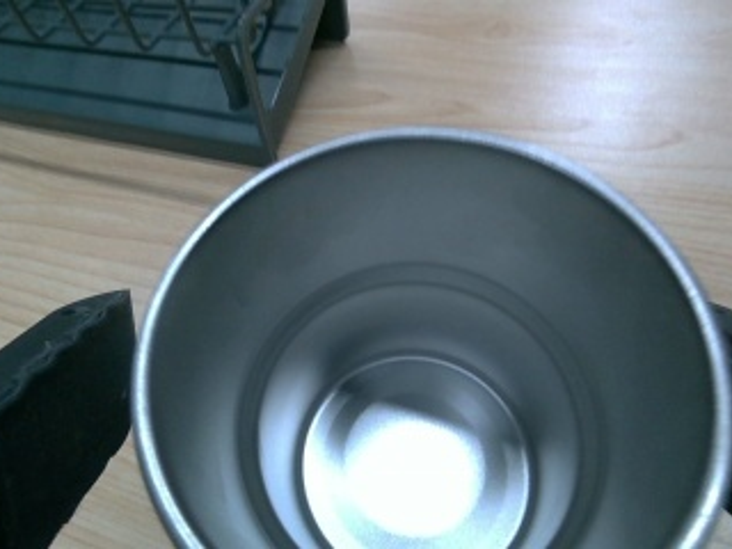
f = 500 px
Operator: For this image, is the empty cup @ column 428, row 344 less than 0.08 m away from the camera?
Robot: no
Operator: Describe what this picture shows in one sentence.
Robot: A shiny metal cup is seen from above, between dark gripper fingers, over a light wood surface with a dark wire rack behind it.
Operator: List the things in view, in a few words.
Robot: Metal cup, dark rack, wooden surface, gripper fingers
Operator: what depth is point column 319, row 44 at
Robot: 0.253 m
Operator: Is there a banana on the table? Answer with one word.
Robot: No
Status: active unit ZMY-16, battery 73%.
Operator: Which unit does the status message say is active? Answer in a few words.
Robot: ZMY-16
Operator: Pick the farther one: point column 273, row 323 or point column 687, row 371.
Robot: point column 273, row 323
